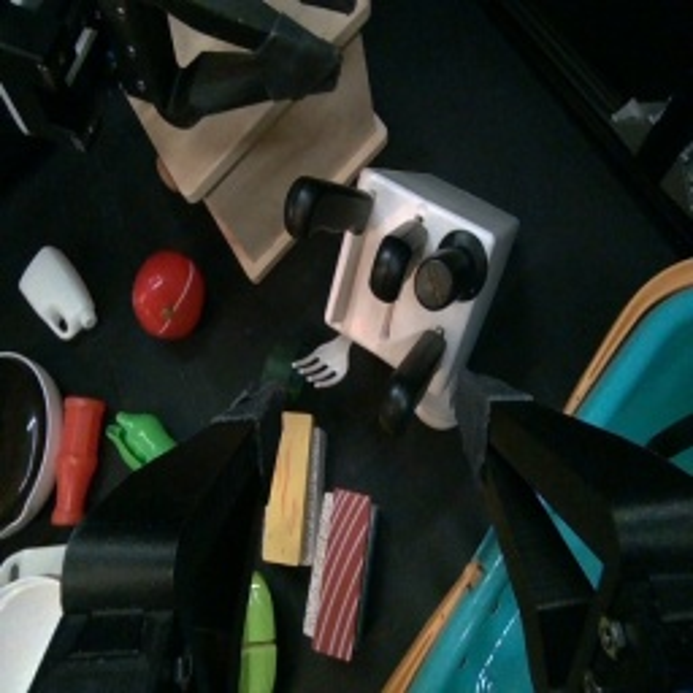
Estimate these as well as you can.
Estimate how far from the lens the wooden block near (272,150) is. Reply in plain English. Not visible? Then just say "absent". Along the camera's viewing axis, the wooden block near (272,150) is 11.1 inches out.
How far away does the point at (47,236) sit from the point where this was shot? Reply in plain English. The distance from the camera to the point at (47,236) is 16.1 inches.
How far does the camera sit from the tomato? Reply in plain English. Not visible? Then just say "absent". The tomato has a depth from the camera of 12.5 inches.
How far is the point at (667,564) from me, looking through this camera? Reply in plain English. From where the picture was taken, the point at (667,564) is about 2.8 inches away.
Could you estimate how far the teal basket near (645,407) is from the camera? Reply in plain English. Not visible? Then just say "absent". From where the picture was taken, the teal basket near (645,407) is about 9.3 inches away.
